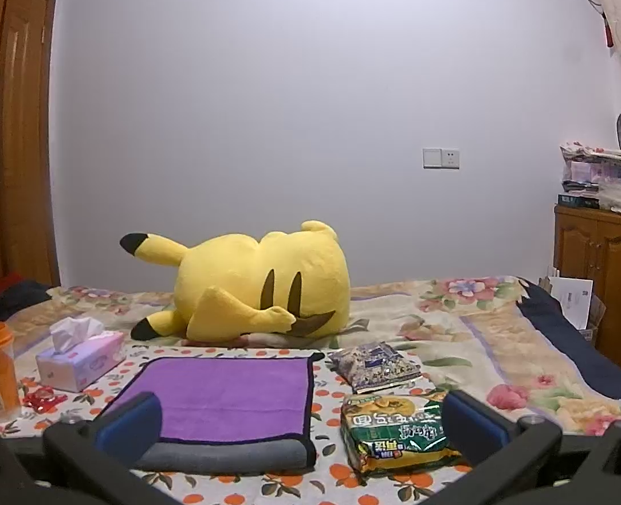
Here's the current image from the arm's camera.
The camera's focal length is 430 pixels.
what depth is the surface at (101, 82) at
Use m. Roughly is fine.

1.9

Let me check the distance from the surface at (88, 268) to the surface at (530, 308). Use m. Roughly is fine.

2.1

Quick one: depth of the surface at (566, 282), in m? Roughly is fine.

1.6

